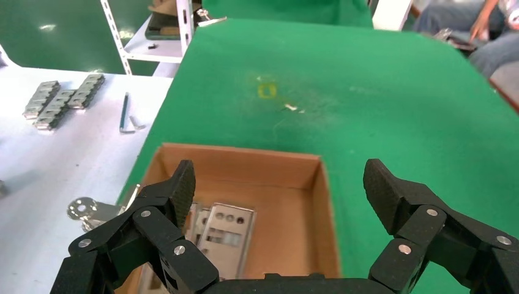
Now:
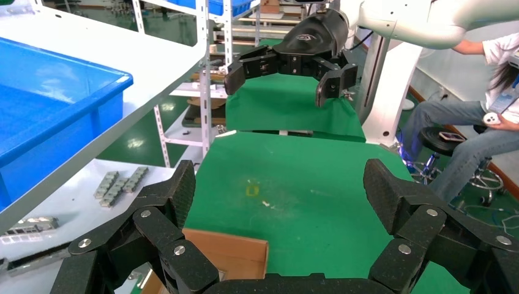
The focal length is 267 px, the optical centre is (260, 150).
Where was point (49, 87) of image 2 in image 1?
out of view
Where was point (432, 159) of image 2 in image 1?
hidden
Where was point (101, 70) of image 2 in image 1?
out of view
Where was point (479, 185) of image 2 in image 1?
hidden
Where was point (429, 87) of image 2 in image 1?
out of view
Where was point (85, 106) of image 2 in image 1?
out of view
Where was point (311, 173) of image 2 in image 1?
[344, 66]
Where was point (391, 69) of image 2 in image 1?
out of view
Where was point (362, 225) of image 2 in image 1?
[431, 128]
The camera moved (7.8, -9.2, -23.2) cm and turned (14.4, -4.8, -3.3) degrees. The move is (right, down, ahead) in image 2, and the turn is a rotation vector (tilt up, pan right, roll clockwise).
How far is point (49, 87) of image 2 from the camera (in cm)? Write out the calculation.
Same point in image 1: out of view, so can't triangulate
Estimated depth ≈ 40.8 cm
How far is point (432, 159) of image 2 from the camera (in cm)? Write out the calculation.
Same point in image 1: hidden, so can't triangulate
Estimated depth ≈ 191.7 cm
